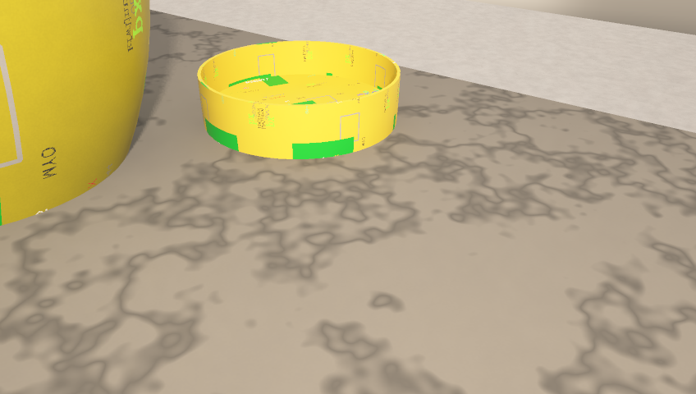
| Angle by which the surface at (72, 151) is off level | 71° |
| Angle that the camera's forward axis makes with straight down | 60° |
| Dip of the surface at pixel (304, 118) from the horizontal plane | 90° |
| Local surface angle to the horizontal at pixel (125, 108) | 74° |
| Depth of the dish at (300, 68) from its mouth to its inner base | 19 millimeters |
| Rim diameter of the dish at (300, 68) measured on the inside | 97 millimeters |
